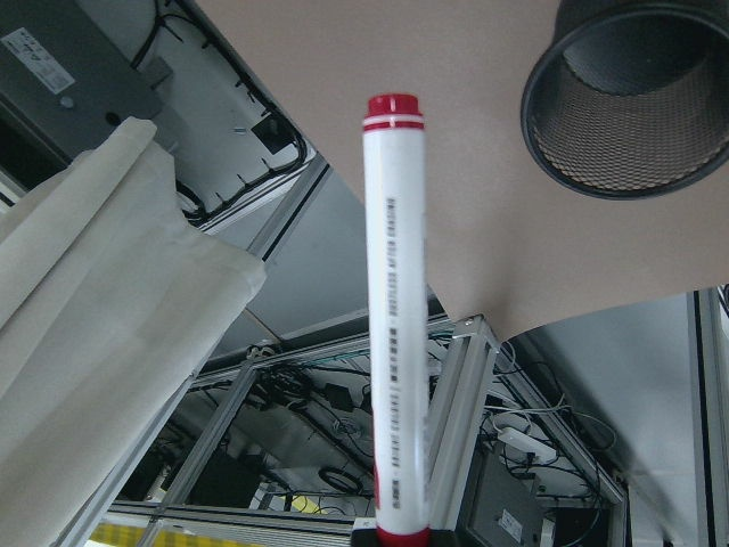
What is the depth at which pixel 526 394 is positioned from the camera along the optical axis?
1.86 metres

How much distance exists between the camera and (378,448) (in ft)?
0.44

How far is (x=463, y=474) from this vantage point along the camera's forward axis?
0.42 metres

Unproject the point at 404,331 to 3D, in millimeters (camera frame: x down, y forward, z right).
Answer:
(13, 124, 9)

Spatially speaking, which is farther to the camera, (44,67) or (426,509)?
(44,67)

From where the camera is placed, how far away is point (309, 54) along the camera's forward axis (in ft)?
1.23

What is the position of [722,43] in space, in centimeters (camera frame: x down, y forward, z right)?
(-11.6, 26.3, 17.9)

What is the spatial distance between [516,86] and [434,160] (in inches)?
3.29

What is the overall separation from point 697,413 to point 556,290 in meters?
0.76

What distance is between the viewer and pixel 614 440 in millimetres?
2114

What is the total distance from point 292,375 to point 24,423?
1559mm

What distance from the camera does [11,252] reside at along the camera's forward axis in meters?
0.69

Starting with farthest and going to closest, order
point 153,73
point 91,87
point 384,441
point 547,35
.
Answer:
point 153,73 > point 91,87 > point 547,35 > point 384,441

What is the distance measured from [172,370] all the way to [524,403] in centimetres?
138.3

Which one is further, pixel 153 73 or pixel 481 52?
pixel 153 73

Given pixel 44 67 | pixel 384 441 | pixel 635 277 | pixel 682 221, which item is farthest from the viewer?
pixel 44 67

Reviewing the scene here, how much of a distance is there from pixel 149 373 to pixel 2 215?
32.7 centimetres

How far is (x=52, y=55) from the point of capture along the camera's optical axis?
111.4 cm

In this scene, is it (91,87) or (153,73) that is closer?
(91,87)

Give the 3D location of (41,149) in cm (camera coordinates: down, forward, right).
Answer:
(-25.7, 107.6, -65.9)

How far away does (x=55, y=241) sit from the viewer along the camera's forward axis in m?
0.72

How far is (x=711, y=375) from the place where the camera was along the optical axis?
1020mm

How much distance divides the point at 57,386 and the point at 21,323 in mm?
155
